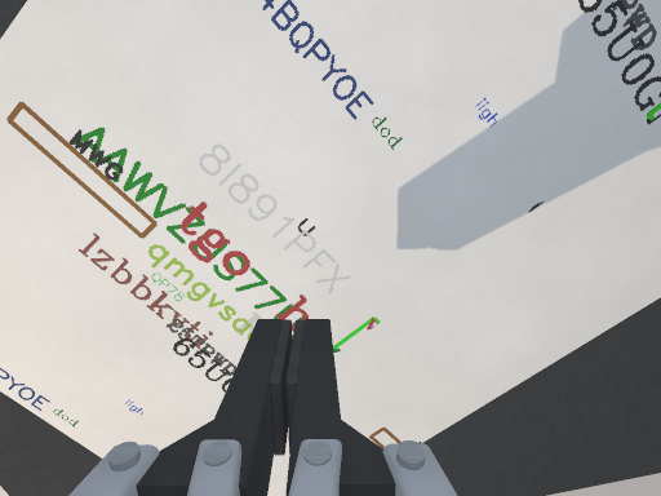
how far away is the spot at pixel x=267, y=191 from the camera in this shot 0.133 m.
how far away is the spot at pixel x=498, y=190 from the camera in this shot 0.132 m.
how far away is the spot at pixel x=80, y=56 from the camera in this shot 0.118 m.
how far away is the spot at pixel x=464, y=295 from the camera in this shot 0.147 m.
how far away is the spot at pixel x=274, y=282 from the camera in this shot 0.145 m.
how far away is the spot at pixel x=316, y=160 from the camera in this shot 0.129 m.
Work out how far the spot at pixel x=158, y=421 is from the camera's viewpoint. 0.171 m.
